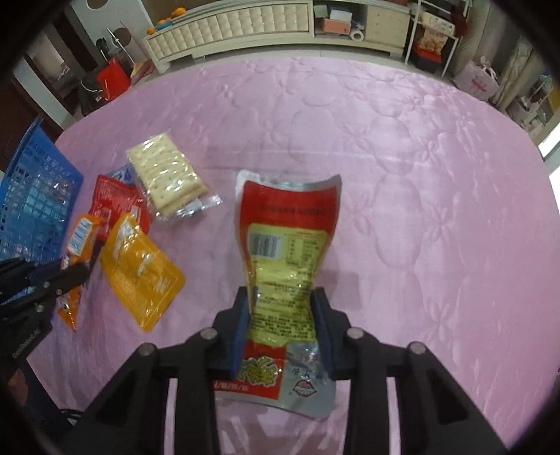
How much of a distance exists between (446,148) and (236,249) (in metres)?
0.216

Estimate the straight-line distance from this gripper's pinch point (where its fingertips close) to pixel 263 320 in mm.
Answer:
21

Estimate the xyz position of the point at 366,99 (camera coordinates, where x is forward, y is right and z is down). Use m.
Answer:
(0.177, 0.090, -0.145)

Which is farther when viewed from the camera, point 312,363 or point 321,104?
point 321,104

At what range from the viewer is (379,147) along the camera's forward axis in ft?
0.513

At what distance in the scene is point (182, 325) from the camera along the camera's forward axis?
0.428 feet

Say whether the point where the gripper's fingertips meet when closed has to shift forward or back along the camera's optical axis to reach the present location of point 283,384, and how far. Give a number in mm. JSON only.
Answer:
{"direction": "back", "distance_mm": 27}

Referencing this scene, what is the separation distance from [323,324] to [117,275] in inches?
6.72

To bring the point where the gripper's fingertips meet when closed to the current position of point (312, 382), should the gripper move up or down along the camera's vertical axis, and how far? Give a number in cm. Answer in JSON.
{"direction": "down", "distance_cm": 4.5}

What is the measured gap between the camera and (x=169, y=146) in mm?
155

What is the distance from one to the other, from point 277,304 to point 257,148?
0.125 meters

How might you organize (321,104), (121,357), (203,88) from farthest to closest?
(203,88)
(321,104)
(121,357)

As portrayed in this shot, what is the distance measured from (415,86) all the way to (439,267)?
0.232m

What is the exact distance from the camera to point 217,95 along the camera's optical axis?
0.667 ft

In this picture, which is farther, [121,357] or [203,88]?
[203,88]

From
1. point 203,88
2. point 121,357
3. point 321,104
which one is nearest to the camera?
point 121,357

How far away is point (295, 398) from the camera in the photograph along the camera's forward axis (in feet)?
0.321

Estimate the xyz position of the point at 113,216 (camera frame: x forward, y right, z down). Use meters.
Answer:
(0.154, -0.155, -0.021)

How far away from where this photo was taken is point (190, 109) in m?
0.201

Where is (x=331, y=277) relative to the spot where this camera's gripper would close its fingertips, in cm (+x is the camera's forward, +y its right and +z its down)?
(0.1, 3.1, -1.2)

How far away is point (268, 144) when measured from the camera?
168mm

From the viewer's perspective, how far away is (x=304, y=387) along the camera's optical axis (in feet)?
0.328

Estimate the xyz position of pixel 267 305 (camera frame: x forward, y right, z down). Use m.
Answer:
(0.115, -0.007, 0.037)

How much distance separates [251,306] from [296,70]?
263 mm

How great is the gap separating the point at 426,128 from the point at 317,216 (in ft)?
0.554

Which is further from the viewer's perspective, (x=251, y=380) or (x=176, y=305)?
(x=176, y=305)

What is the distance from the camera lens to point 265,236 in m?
0.124
